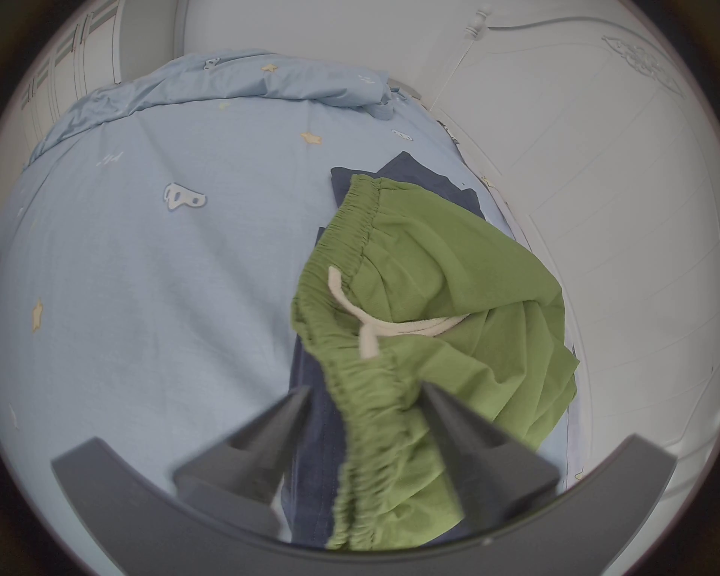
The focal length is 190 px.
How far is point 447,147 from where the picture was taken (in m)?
0.40

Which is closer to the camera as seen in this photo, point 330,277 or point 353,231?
point 330,277

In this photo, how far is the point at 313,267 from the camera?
0.12m

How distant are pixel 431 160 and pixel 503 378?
39.0cm

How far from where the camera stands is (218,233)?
141mm

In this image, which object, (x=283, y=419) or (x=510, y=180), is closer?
(x=283, y=419)

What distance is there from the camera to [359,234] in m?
0.14

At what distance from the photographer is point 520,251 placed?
133mm

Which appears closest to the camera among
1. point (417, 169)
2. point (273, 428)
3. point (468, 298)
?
point (273, 428)

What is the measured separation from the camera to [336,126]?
0.28 metres

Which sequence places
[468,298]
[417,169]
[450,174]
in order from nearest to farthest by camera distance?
[468,298] < [417,169] < [450,174]

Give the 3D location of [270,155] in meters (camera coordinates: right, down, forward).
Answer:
(-0.109, -0.164, 0.199)

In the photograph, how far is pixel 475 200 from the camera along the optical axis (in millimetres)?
290

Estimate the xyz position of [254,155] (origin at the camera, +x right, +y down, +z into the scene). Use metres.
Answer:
(-0.128, -0.163, 0.191)

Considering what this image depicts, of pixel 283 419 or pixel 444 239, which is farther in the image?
pixel 444 239

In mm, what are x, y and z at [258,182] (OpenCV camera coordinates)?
(-106, -113, 176)

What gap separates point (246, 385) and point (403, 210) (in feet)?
0.58

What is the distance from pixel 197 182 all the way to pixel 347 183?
0.546 feet

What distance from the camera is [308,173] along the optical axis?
0.20 meters

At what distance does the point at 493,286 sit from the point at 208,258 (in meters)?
0.21

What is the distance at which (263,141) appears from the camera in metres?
0.21

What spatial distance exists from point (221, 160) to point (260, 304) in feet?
0.62

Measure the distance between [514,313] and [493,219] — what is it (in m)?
0.28
